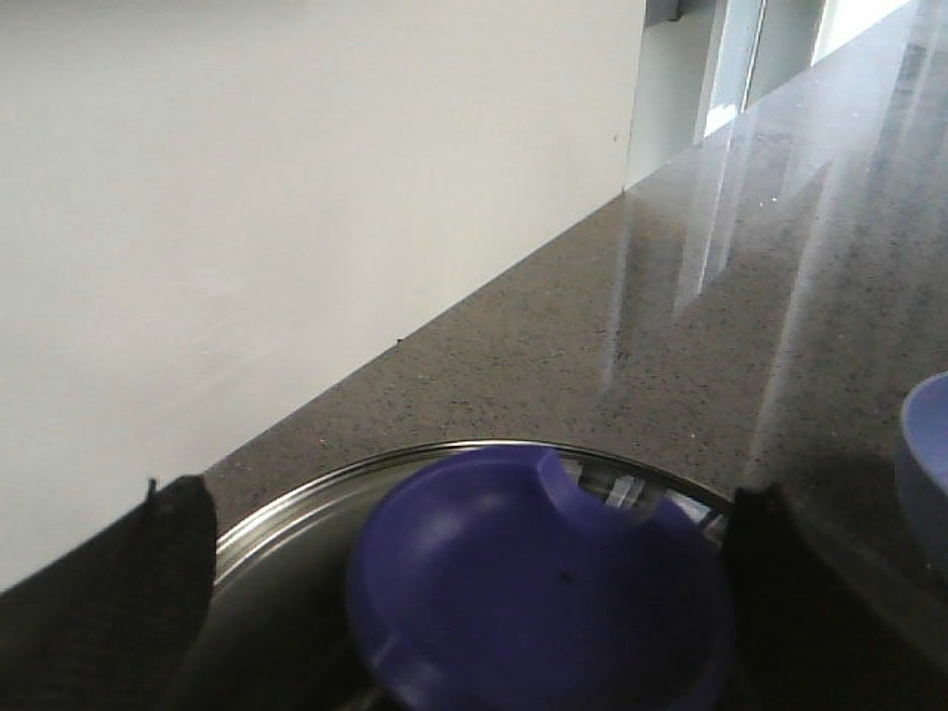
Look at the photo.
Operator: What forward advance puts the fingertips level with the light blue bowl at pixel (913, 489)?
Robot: roughly 179mm
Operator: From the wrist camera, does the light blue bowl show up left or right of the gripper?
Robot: right
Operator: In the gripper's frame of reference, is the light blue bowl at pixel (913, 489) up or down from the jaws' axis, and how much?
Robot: down 110mm
